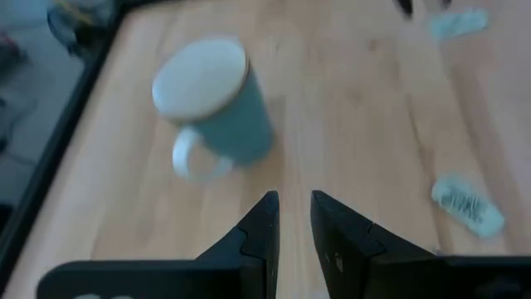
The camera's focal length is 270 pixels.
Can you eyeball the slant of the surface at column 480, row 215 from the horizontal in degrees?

0°.

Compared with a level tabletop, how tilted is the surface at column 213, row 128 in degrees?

87°.

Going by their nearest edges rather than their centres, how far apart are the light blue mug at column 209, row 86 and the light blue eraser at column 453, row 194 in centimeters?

16 cm.

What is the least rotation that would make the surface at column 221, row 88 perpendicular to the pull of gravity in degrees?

1°.

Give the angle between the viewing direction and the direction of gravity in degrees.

32°.

